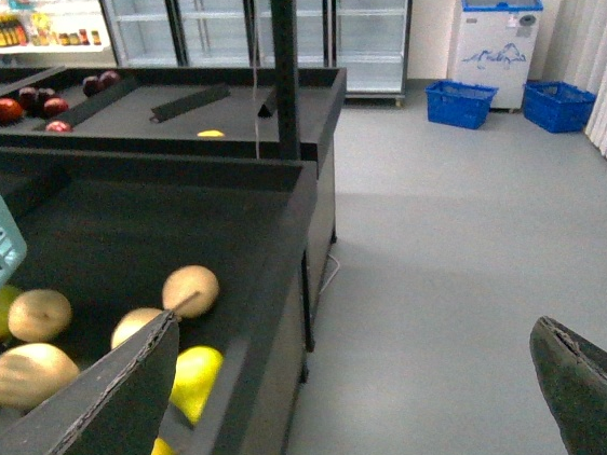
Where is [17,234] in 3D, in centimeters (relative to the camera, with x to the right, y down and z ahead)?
(-34.7, 0.9, 53.1)

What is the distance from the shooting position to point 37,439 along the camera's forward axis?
63mm

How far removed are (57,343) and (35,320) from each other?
4.2 centimetres

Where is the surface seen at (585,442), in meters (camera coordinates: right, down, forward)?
(0.054, 0.041, 0.079)

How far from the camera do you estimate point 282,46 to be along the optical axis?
831 mm

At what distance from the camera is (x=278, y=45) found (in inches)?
32.76

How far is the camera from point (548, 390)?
0.296ft

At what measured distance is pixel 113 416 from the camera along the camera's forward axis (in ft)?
0.242

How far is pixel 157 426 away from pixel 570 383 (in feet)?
0.276

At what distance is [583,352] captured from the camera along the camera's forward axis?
81 mm

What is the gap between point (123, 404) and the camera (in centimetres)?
7.6

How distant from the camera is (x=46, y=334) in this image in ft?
1.914
